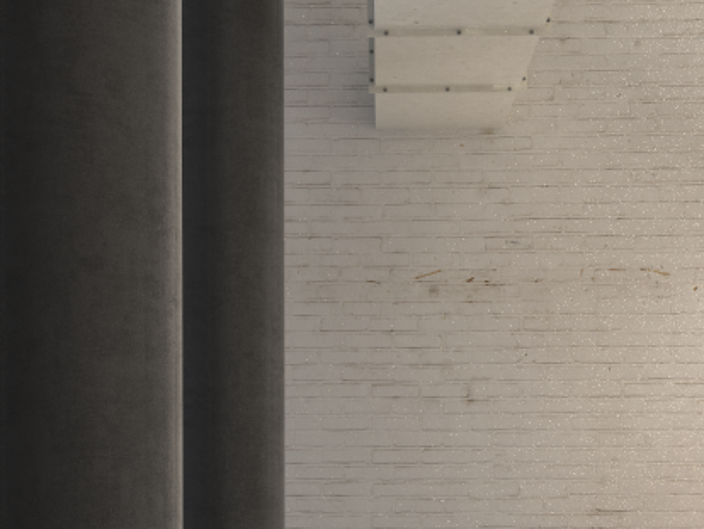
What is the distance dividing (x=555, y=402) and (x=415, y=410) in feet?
2.13

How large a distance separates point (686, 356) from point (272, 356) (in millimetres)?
2242

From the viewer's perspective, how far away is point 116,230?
8.57 feet

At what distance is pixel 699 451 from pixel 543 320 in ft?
3.10

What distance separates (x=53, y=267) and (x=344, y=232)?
4.57 m

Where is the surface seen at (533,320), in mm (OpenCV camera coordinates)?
(842, 263, 7031)

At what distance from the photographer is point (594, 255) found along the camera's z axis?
706 centimetres

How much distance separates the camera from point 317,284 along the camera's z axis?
706cm

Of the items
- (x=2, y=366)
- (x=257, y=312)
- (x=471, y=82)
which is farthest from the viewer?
(x=471, y=82)

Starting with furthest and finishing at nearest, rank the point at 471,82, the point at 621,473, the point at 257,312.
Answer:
the point at 621,473
the point at 471,82
the point at 257,312

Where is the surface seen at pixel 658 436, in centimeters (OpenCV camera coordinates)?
(142, 80, 696)

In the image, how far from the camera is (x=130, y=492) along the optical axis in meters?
2.58

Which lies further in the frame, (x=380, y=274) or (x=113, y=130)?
(x=380, y=274)

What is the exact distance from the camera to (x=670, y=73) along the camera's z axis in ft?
23.4

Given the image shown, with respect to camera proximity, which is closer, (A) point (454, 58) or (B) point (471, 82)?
(A) point (454, 58)

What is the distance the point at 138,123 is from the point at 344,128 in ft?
14.8

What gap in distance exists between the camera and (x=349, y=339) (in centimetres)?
703

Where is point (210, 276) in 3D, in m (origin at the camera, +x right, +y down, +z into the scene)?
(-0.53, 0.05, 5.64)

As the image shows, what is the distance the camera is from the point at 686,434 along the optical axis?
6.96m

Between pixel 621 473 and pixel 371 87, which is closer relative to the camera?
pixel 371 87

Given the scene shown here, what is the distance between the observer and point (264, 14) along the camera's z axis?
584 cm

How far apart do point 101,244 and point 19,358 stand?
240 mm

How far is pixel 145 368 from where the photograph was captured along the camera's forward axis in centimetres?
263
